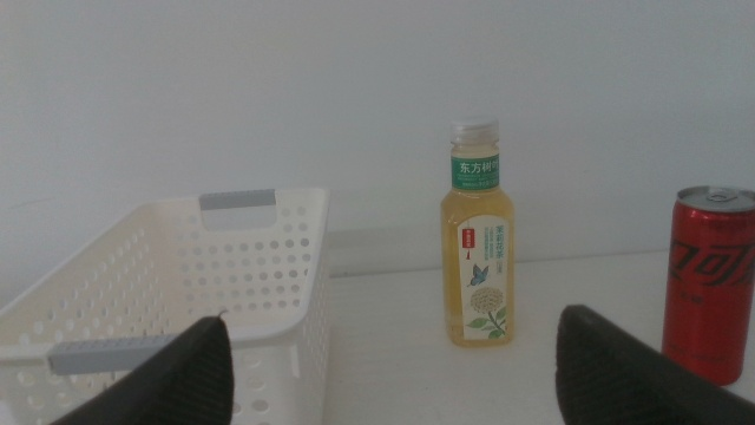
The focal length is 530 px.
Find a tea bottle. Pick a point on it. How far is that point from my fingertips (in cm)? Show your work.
Where the fingertips would meet: pixel (400, 343), depth ~ 11.9 cm
Tea bottle: pixel (479, 236), depth ~ 43.7 cm
Ahead = object depth - fingertip depth = 43.7 - 11.9 = 31.8 cm
Right of the fingertips ~ 7.5 cm
Down from the fingertips ~ -1.1 cm
Straight-line distance = sqrt(ahead**2 + right**2 + down**2) = sqrt(31.8**2 + 7.5**2 + (-1.1)**2) = 32.7 cm
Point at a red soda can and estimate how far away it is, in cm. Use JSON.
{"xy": [708, 283], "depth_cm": 37.7}
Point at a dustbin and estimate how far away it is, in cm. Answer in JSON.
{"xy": [255, 289], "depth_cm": 54.5}
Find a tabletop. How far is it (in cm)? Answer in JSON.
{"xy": [389, 308], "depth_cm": 58.0}
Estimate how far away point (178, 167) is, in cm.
61.3
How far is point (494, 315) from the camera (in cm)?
46.9
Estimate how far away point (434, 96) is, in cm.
59.1
